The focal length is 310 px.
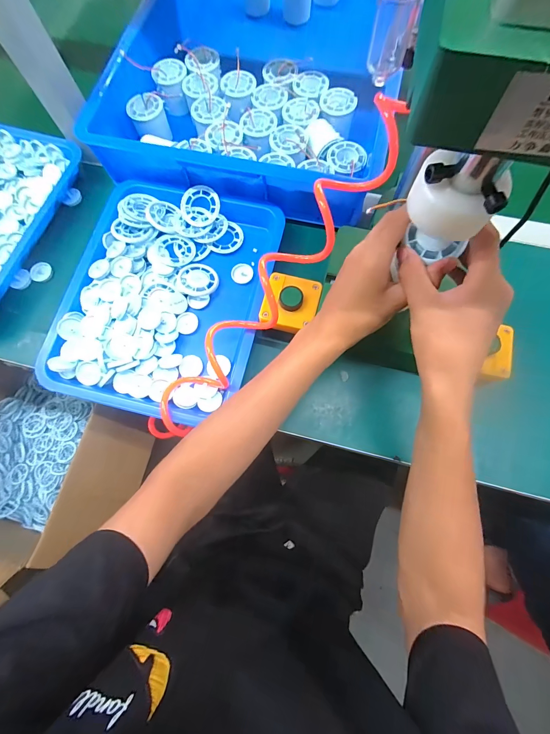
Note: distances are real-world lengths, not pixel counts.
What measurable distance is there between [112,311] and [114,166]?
0.757 feet

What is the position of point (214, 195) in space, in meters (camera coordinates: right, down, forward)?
(-0.088, -0.249, 0.450)

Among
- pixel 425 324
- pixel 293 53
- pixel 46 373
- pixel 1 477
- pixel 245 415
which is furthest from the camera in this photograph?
pixel 1 477

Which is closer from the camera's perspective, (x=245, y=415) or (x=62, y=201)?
(x=245, y=415)

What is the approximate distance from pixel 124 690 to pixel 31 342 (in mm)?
434

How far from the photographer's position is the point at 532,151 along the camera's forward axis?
137 millimetres

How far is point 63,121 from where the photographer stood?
0.456 metres

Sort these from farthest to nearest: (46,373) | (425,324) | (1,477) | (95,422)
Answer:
(1,477)
(95,422)
(46,373)
(425,324)

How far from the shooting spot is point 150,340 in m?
0.411

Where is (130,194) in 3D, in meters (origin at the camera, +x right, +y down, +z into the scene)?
(-0.216, -0.257, 0.463)

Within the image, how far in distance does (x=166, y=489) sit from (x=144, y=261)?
32.3 cm

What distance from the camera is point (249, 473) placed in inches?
21.17

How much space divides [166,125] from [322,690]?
714 mm

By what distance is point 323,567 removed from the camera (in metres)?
0.514

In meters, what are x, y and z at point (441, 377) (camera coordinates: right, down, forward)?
(0.143, 0.009, 0.266)

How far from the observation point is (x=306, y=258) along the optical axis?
0.352m

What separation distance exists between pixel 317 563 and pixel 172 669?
1.161ft

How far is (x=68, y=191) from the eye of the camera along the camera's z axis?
0.485 m

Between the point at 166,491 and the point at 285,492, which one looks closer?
the point at 166,491

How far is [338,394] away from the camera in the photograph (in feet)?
1.340

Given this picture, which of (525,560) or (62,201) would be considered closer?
(62,201)

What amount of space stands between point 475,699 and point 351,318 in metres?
0.311

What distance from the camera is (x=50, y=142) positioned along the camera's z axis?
1.627 feet
